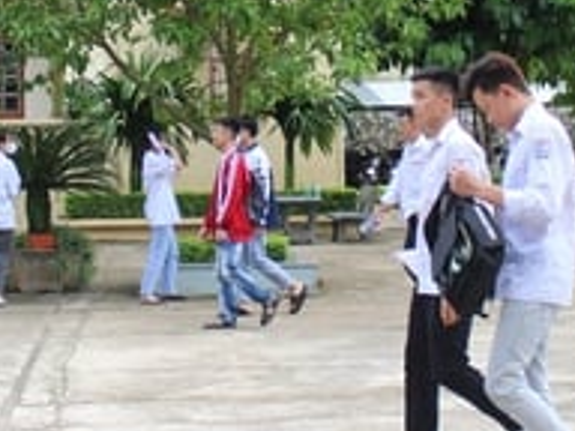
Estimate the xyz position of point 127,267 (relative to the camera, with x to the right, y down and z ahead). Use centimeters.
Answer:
(-178, 58, 1697)

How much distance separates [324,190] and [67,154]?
9.08m

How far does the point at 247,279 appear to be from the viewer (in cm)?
1140

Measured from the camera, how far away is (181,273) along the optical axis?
1380 cm

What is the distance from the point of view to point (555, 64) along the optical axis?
21002 mm

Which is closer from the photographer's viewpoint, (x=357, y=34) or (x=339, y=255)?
(x=357, y=34)

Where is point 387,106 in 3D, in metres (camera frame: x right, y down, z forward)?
(2.02, -2.20, 30.69)

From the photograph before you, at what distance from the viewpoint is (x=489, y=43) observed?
1997 cm

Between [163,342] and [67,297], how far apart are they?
342 centimetres

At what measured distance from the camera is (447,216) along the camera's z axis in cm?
559

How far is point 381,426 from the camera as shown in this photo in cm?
744

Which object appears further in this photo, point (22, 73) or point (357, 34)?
point (22, 73)

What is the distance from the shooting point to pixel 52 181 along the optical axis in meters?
14.7

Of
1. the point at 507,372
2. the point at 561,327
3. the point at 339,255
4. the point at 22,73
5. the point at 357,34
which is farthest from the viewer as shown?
the point at 22,73

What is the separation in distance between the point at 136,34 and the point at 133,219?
7808 millimetres

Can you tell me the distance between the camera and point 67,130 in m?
14.8

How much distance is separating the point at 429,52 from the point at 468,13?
2.79ft

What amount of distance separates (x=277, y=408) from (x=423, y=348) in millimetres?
1964

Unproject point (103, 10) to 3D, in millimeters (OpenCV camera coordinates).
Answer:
(-1545, -1721, 12744)

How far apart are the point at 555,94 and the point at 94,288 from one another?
1854 cm

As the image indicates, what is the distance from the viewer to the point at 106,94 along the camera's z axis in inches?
746

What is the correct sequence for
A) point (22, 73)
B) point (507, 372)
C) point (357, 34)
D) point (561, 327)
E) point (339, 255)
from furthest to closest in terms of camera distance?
point (22, 73), point (339, 255), point (357, 34), point (561, 327), point (507, 372)
